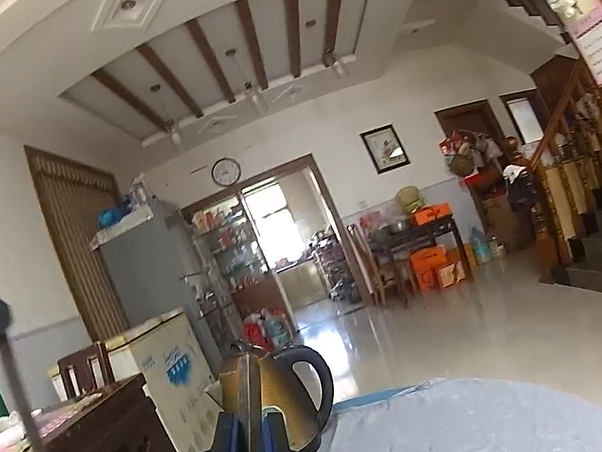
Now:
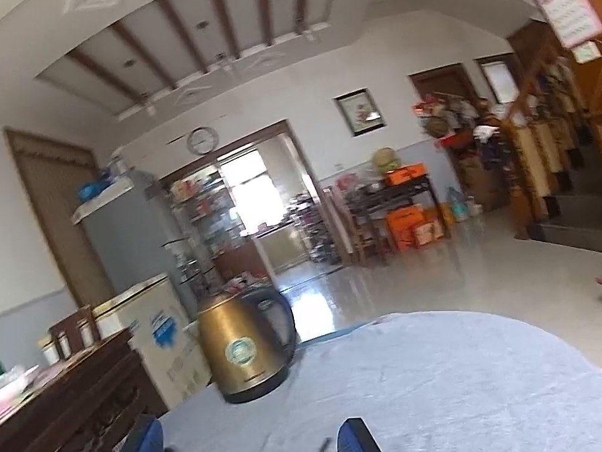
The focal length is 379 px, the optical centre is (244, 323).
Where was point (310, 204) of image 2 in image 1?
[331, 241]
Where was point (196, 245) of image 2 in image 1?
[215, 278]
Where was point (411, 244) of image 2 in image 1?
[433, 286]
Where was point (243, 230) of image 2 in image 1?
[264, 264]
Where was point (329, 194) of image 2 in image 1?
[351, 232]
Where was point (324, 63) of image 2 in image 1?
[350, 97]
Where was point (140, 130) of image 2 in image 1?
[163, 157]
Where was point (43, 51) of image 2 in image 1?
[69, 68]
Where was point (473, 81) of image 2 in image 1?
[498, 119]
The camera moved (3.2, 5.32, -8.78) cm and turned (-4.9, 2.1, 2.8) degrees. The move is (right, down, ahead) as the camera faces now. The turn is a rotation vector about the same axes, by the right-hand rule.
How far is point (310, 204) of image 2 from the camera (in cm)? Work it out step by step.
Same point in image 1: (331, 241)
Lens distortion: small
Corrected for the turn = (331, 241) rotated by (4.9, -2.1, -2.8) degrees = (313, 203)
Disparity in x = 313 - 310 = 3 px, too small to triangulate
Depth: about 466.6 cm
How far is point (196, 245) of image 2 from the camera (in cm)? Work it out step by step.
Same point in image 1: (215, 278)
Lens distortion: small
Corrected for the turn = (215, 278) rotated by (4.9, -2.1, -2.8) degrees = (197, 246)
Disparity in x = 197 - 196 = 1 px, too small to triangulate
Depth: about 401.4 cm
